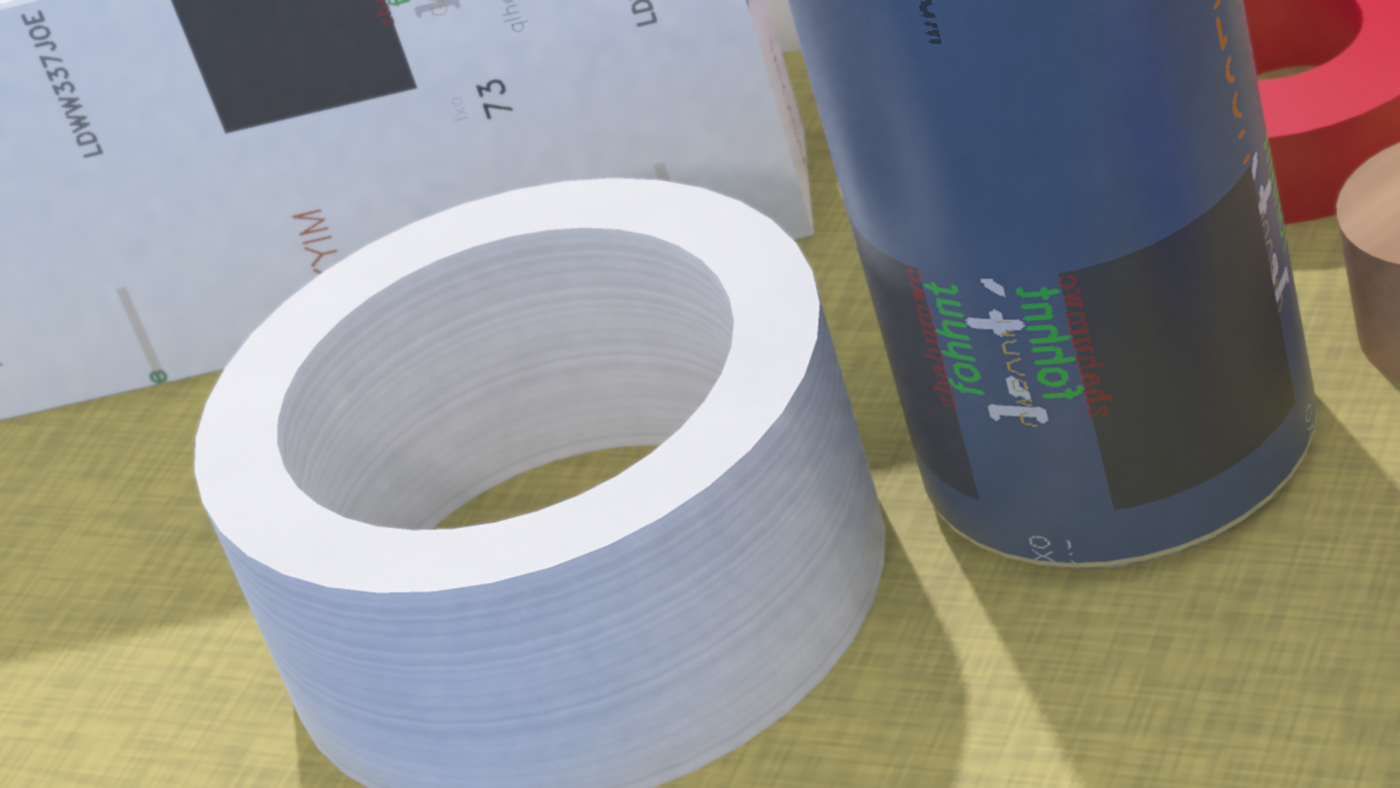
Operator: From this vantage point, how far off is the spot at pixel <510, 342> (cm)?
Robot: 57.9
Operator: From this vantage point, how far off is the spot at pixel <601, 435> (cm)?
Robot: 59.2
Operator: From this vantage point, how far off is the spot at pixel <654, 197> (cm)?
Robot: 56.4
